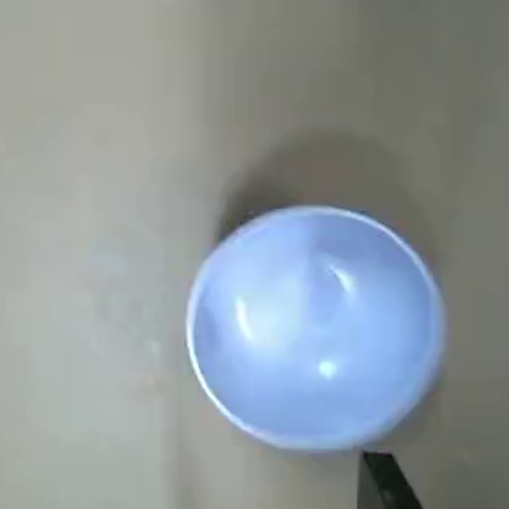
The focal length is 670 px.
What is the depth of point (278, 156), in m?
0.396
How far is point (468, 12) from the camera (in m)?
0.374
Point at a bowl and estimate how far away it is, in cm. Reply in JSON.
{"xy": [314, 313], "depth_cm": 40.2}
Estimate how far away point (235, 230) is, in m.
0.408
